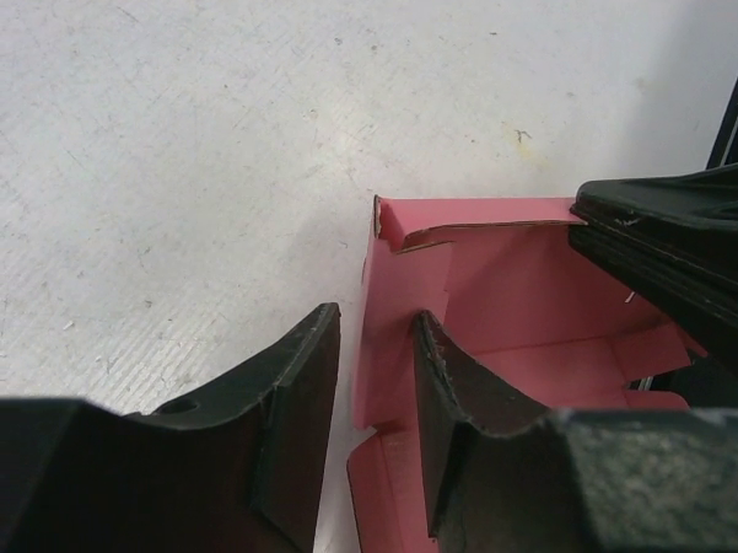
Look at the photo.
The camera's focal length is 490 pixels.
Is the gripper going to be short of the pink paper box @ [489, 264] even after moving 1 centimetre in the direction it points? (Y/N)
Y
Quick one: lateral offset from the jaws to the pink paper box @ [489, 264]? In centimetres, please.
right: 3.8
